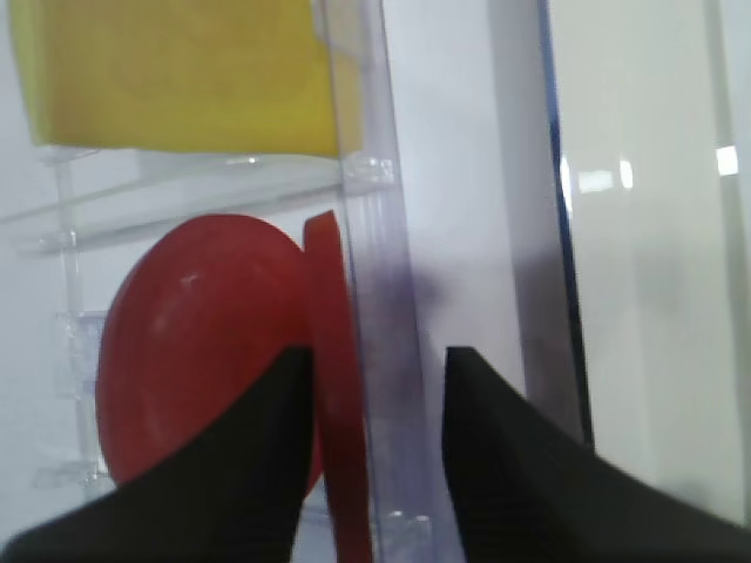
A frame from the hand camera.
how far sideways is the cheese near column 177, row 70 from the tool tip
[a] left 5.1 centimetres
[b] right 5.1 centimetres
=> [a] left 5.1 centimetres
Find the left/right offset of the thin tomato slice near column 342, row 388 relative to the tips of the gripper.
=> left 0.7 centimetres
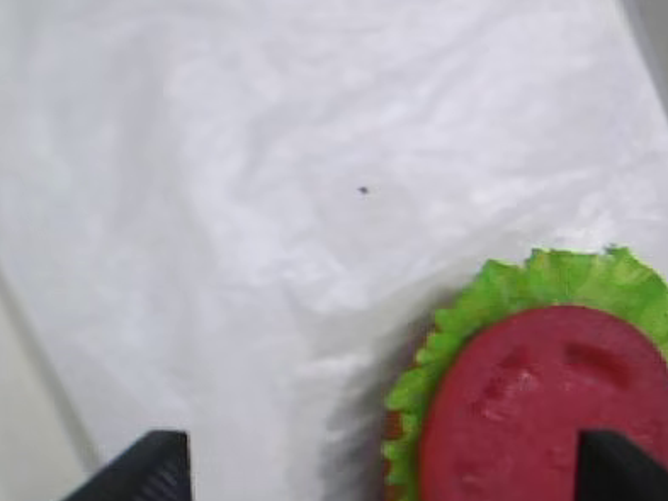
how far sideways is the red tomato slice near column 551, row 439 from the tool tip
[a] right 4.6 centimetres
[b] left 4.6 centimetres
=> [a] right 4.6 centimetres
